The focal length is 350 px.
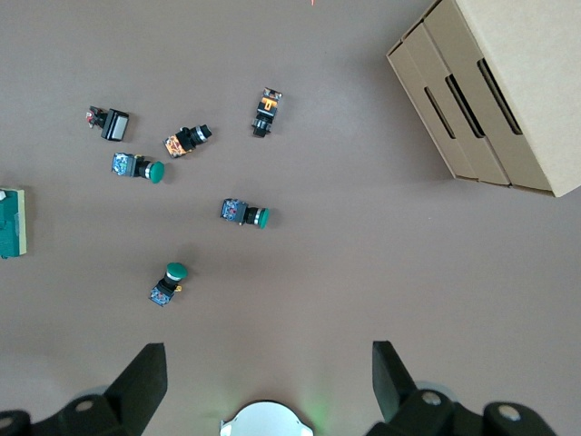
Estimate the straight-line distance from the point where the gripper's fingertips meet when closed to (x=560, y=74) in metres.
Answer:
0.39

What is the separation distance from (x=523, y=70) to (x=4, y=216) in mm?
780

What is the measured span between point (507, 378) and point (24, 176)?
3.246ft

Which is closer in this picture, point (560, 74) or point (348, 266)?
point (560, 74)

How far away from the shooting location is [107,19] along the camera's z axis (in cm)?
57.2

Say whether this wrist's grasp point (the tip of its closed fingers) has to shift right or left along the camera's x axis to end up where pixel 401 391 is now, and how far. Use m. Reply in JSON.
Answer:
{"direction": "right", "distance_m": 0.046}

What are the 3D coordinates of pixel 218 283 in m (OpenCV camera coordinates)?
(-0.140, 0.121, 0.661)

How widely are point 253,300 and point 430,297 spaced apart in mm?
334

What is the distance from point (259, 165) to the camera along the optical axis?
61.6cm

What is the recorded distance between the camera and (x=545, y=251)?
2.095ft

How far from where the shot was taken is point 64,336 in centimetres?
68.8

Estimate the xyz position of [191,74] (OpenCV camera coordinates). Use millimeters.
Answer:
(-171, -243, 587)

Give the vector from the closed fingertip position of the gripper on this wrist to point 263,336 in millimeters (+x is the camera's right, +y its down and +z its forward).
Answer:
(-45, 167, 517)

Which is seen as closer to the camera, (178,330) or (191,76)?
(191,76)

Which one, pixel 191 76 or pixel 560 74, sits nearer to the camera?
pixel 560 74

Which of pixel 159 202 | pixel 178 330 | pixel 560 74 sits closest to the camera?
pixel 560 74

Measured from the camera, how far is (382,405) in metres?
0.13

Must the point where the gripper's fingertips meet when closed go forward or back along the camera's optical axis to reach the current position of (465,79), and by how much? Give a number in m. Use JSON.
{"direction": "forward", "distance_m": 0.236}

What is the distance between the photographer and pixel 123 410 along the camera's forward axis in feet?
0.37

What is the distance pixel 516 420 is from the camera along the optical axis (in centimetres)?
9.1

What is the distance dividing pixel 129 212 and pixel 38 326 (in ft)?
1.00

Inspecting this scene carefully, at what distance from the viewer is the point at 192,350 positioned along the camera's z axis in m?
0.69

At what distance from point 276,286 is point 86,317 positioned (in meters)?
0.38

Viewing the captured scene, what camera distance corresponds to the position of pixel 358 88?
0.59 metres

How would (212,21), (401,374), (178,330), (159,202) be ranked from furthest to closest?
(178,330), (159,202), (212,21), (401,374)

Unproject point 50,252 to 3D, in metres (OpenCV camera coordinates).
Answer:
(-0.455, 0.063, 0.653)
